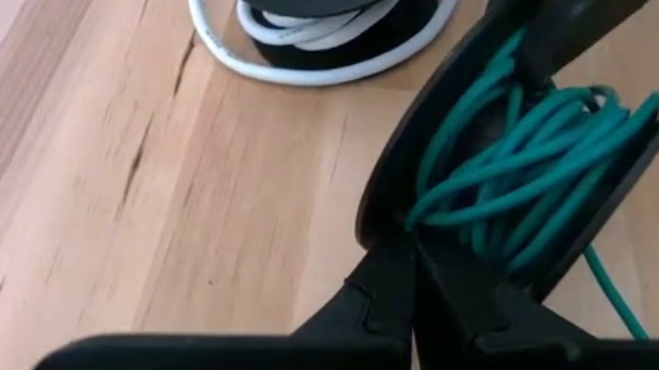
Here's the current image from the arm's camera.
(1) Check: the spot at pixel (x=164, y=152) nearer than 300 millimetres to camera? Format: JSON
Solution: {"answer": true}
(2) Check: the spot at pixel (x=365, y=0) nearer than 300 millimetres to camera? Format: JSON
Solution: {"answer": true}
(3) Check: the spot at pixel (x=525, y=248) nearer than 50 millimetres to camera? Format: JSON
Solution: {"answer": false}
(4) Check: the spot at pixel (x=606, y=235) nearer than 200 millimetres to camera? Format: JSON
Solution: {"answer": true}
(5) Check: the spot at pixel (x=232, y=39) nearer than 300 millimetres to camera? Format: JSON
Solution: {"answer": true}
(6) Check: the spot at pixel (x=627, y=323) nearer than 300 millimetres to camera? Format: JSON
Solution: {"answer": true}
